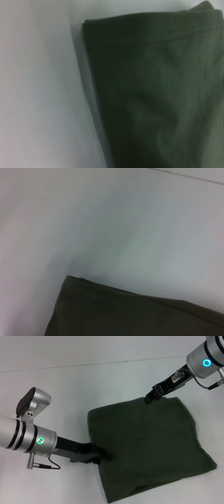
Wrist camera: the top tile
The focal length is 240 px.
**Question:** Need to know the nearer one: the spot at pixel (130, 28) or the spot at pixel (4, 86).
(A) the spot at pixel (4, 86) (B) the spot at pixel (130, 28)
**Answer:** A

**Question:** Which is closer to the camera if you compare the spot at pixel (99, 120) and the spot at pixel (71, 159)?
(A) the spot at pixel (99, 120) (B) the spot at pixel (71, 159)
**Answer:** B

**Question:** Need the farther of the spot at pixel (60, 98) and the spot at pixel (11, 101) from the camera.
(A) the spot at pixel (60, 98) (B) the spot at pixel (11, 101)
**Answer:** A

